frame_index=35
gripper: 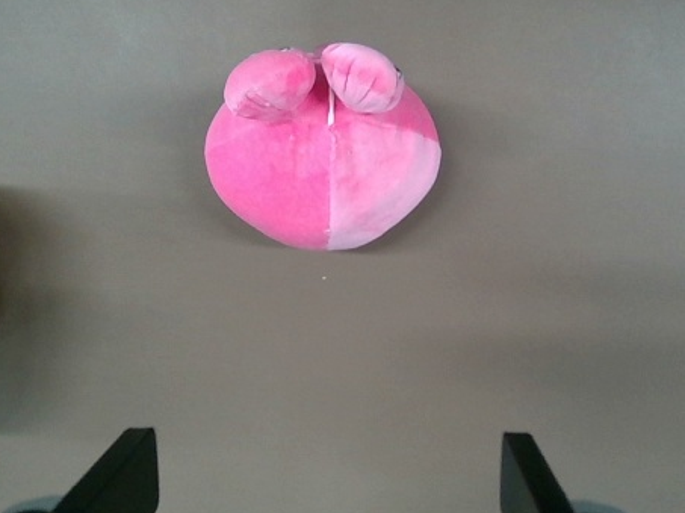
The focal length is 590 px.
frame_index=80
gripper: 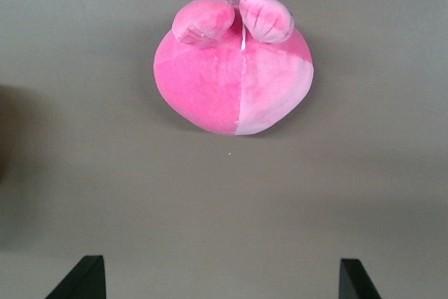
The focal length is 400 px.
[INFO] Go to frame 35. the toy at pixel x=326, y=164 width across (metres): 0.184
